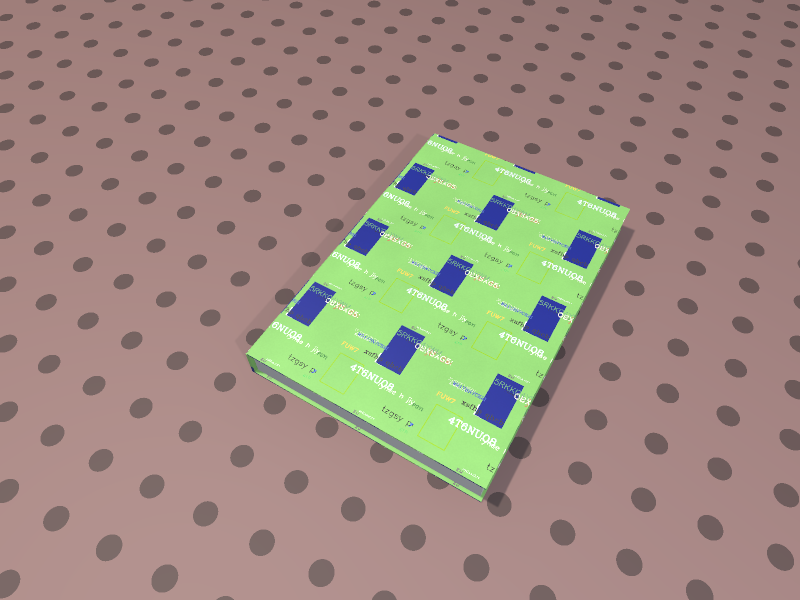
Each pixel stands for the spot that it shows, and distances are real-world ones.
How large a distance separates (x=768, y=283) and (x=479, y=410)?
0.20m

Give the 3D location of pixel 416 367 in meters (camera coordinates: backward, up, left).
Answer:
(-0.303, -0.033, -0.008)

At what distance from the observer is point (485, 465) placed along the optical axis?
0.902ft

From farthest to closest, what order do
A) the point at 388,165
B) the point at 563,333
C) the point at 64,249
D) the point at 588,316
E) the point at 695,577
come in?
1. the point at 388,165
2. the point at 64,249
3. the point at 588,316
4. the point at 563,333
5. the point at 695,577

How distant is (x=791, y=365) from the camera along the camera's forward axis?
327 millimetres

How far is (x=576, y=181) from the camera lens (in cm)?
40.7

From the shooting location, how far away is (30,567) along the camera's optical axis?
26.7 centimetres

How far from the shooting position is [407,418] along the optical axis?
0.944 feet

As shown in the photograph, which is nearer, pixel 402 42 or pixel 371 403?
pixel 371 403

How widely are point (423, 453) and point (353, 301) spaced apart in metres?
0.09

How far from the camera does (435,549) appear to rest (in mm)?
272

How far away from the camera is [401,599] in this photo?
0.26 m

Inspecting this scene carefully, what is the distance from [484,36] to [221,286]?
310 mm

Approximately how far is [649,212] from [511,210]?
0.317 feet

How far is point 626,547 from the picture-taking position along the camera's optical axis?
27.3 cm

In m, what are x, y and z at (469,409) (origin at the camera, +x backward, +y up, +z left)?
(-0.291, -0.052, -0.033)
